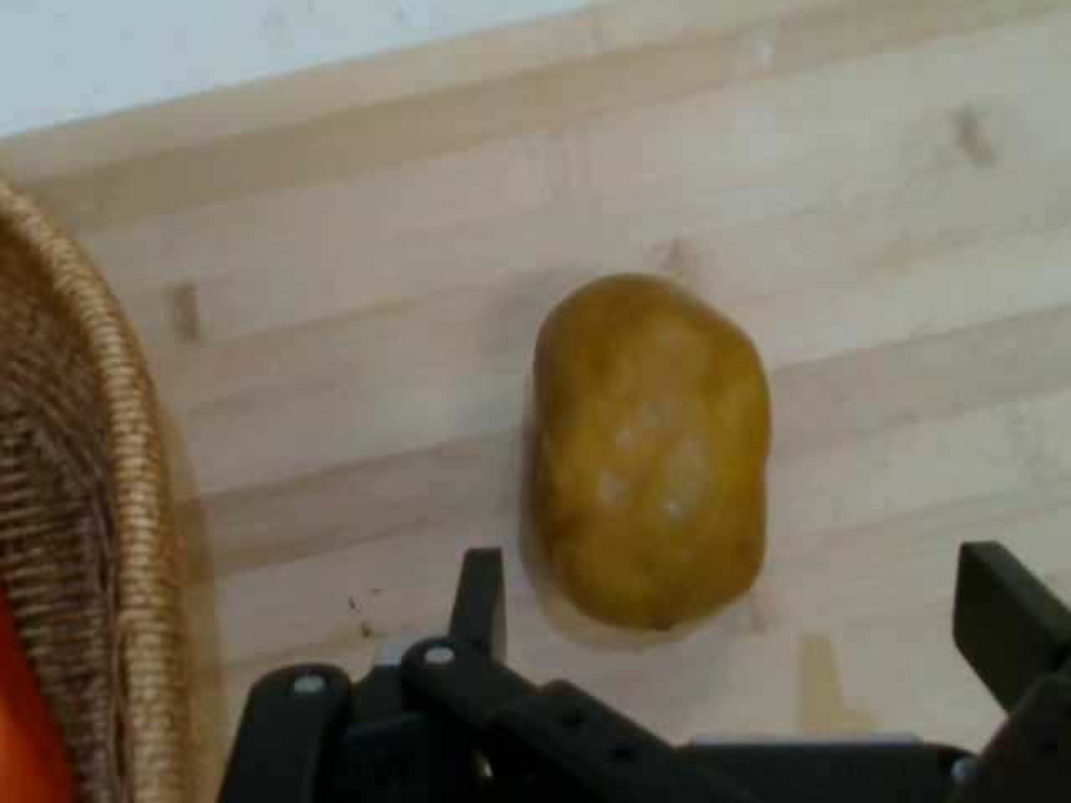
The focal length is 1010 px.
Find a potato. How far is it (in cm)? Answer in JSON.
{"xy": [648, 450], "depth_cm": 23.4}
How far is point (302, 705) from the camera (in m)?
0.118
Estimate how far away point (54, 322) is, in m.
0.276
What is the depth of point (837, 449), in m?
0.285
